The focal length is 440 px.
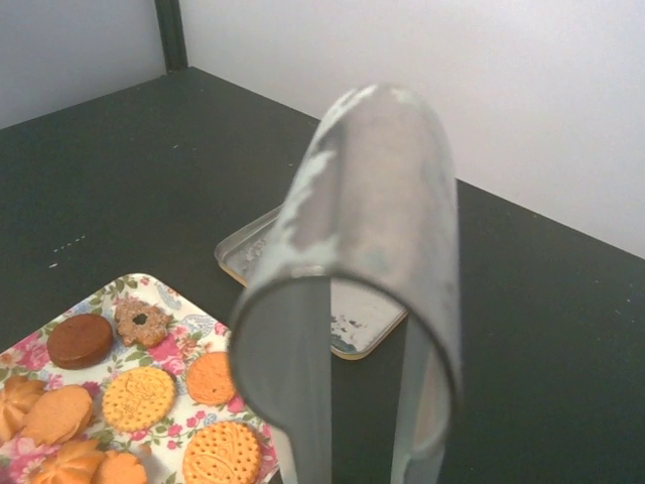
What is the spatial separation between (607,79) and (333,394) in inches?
15.99

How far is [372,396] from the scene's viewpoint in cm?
33.1

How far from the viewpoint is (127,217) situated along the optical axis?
468 millimetres

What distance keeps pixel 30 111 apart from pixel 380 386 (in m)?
0.64

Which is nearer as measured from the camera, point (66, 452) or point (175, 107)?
point (66, 452)

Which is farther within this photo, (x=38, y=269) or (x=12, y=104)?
(x=12, y=104)

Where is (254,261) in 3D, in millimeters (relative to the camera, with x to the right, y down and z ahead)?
(-65, 19, 426)

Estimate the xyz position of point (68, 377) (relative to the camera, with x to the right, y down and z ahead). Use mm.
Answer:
(-186, 99, 327)

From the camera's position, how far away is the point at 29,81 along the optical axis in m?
0.64

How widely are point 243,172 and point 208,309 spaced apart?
21.3cm

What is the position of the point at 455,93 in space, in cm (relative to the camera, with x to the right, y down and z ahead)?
(16.4, -18.3, 52.9)

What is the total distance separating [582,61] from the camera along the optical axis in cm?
42.7

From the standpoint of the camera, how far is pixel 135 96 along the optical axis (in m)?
0.68

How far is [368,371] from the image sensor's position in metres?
0.35

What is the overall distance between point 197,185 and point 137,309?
0.20 metres

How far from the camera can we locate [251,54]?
705 millimetres

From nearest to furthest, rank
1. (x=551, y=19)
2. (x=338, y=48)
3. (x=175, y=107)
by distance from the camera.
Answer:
(x=551, y=19) < (x=338, y=48) < (x=175, y=107)

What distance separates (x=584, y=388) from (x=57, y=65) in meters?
0.78

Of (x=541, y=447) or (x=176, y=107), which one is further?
(x=176, y=107)

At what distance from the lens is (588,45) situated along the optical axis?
1.372 feet

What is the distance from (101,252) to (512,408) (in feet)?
1.28

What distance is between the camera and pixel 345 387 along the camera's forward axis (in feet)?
1.10

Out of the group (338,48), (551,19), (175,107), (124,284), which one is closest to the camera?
(124,284)
